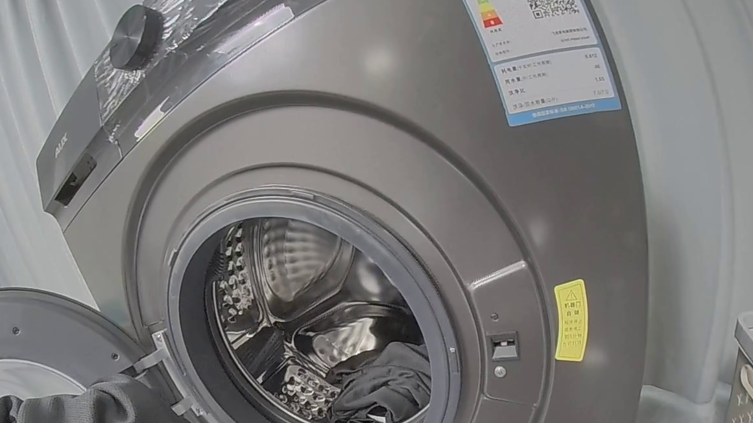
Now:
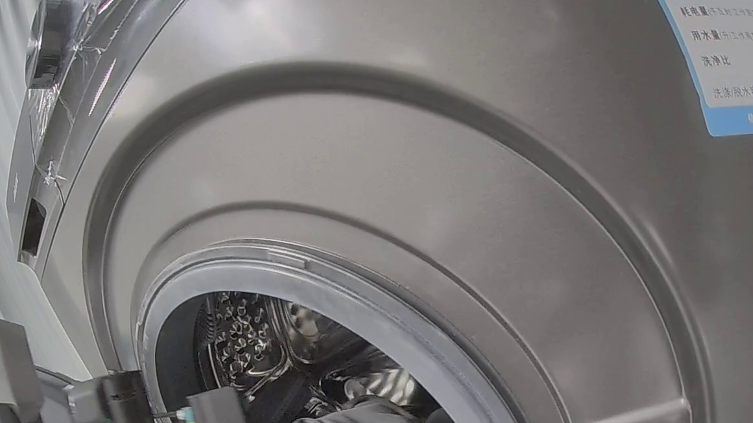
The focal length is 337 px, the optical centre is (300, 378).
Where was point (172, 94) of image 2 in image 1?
[239, 94]
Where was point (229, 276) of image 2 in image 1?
[261, 208]
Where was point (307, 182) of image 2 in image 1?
[318, 153]
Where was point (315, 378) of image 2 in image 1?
[289, 334]
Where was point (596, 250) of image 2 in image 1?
[460, 184]
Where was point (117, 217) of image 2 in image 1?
[170, 169]
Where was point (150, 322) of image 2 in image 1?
[185, 249]
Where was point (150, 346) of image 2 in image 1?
[180, 269]
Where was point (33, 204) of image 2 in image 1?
[85, 158]
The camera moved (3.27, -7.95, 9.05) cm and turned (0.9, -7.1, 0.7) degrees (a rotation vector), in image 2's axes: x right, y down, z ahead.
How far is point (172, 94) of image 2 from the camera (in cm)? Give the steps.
Same point in image 1: (239, 94)
Lens distortion: too large to triangulate
Depth ≈ 11.1 cm
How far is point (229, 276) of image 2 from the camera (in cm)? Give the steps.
Same point in image 1: (261, 208)
Lens distortion: too large to triangulate
Depth ≈ 15.8 cm
